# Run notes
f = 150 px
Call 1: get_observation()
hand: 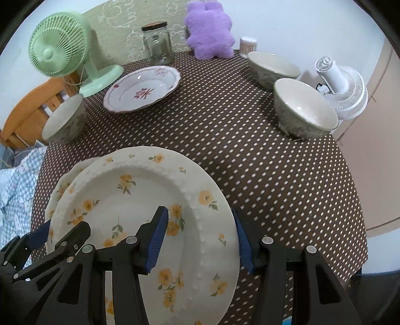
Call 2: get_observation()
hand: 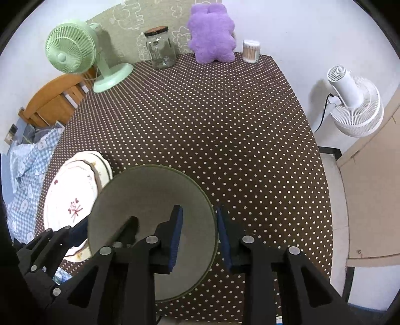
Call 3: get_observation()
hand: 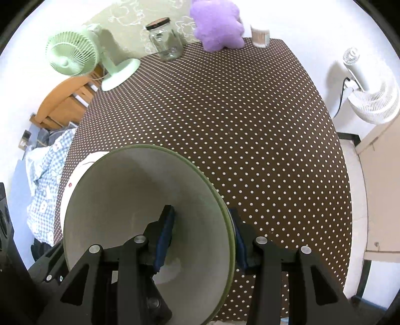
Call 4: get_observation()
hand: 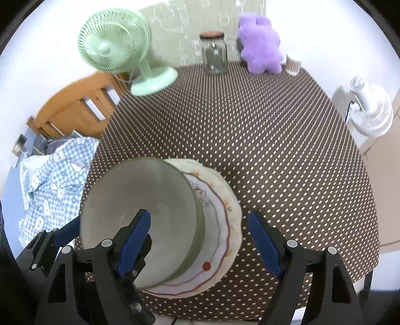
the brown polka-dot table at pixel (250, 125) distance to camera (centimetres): 30
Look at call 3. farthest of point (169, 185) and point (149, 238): point (169, 185)
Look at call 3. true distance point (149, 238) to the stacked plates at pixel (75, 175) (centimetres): 29
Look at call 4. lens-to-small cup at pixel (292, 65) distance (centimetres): 35
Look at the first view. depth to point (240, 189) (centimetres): 20
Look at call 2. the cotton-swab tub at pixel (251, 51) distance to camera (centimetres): 34
